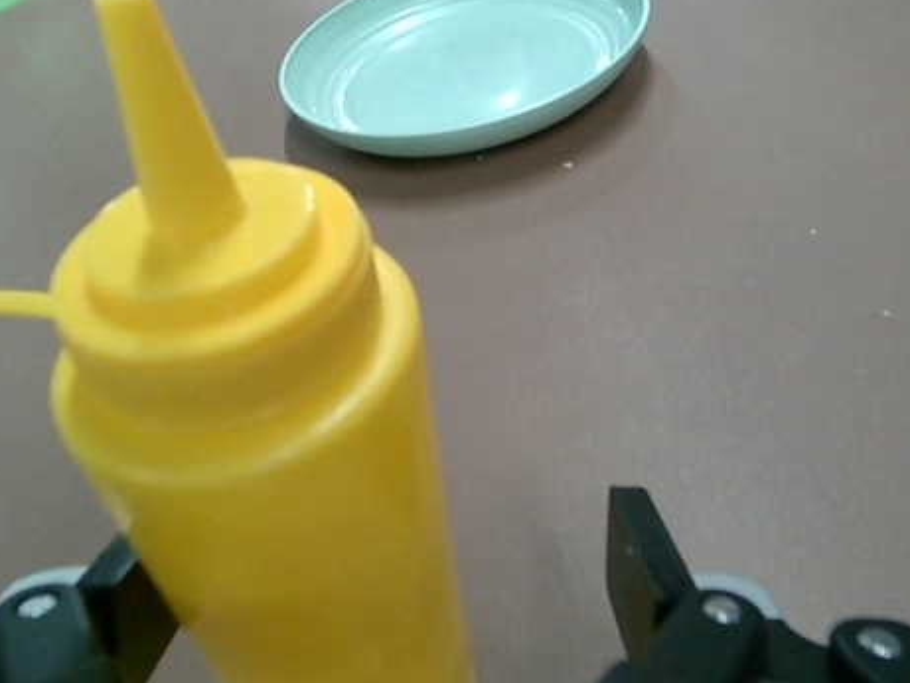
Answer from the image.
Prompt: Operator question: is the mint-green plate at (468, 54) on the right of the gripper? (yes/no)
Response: Yes

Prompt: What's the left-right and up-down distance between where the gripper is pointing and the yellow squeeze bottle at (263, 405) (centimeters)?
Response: Left 1.2 cm / up 5.0 cm

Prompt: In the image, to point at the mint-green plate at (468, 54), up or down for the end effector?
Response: Up

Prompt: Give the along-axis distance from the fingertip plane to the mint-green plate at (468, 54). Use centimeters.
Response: 27.5 cm

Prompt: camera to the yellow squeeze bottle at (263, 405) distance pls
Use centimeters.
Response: 8.3 cm

